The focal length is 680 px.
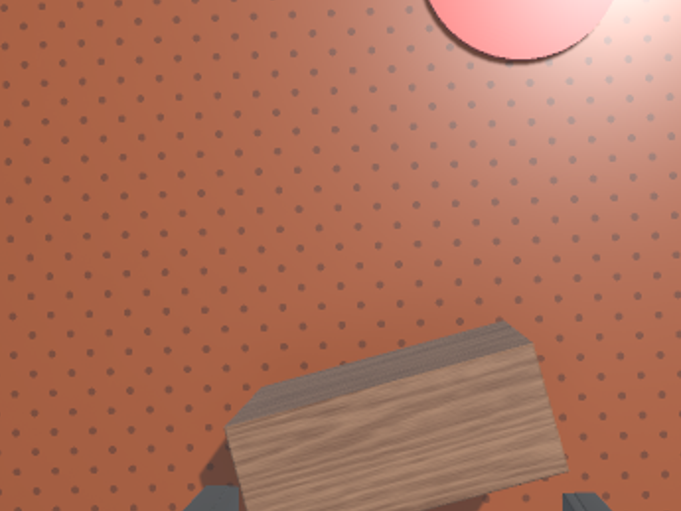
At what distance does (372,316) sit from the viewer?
1.093 ft

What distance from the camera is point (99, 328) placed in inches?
13.59

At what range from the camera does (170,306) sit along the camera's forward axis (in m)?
0.342

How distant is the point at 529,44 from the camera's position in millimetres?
319

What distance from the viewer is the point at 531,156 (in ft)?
1.065

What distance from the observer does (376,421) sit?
0.260 m
